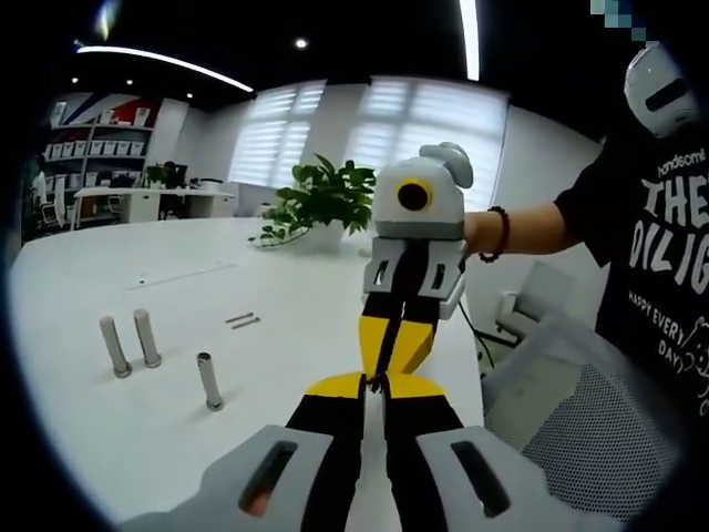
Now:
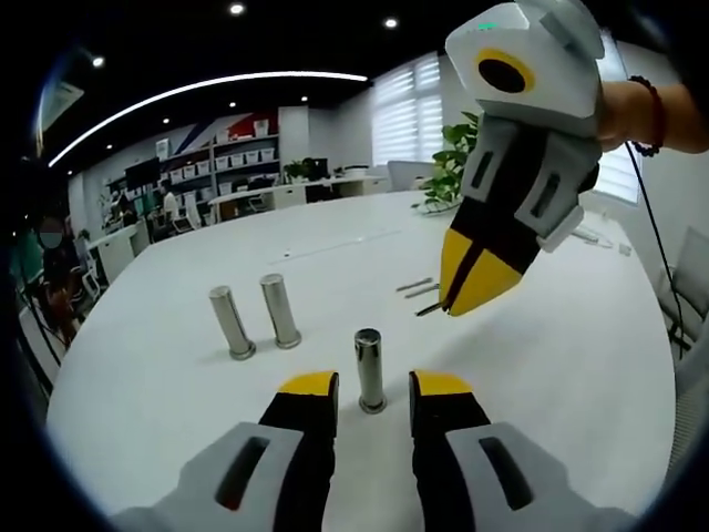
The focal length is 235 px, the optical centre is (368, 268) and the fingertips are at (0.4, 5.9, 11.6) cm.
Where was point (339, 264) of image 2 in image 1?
[183, 295]
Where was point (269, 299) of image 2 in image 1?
[139, 329]
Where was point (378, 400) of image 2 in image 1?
[218, 401]
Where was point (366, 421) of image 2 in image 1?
[213, 416]
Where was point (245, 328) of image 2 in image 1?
[123, 351]
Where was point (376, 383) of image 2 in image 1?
[215, 390]
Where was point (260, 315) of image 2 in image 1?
[132, 340]
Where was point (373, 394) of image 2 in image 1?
[214, 397]
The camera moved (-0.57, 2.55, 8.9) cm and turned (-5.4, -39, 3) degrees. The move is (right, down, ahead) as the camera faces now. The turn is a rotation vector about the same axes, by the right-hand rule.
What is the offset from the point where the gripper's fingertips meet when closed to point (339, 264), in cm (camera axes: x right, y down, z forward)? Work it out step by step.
Same point in image 1: (183, 295)
Lens distortion: too large to triangulate
Depth ≈ 36.0 cm
Right of the camera = (x - centre x) * depth / focal length = (339 - 368) * 36.0 / 235 = -4.4 cm
Down from the camera = (y - centre y) * depth / focal length = (264 - 268) * 36.0 / 235 = -0.6 cm
Offset = (right, down, depth) - fingertips = (-4.4, -0.6, 36.0) - (0.4, 5.9, 11.6) = (-4.8, -6.5, 24.4) cm
If I closed now, would that point be between the fingertips? no
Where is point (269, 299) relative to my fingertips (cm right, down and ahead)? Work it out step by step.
Same point in image 1: (139, 329)
Lens distortion: too large to triangulate
Depth ≈ 17.4 cm
Right of the camera ≈ -7.8 cm
Down from the camera ≈ 2.5 cm
Offset = (right, down, depth) - fingertips = (-7.8, 2.5, 17.4) - (0.4, 5.9, 11.6) = (-8.2, -3.4, 5.8) cm
If I closed now, would that point be between the fingertips? no
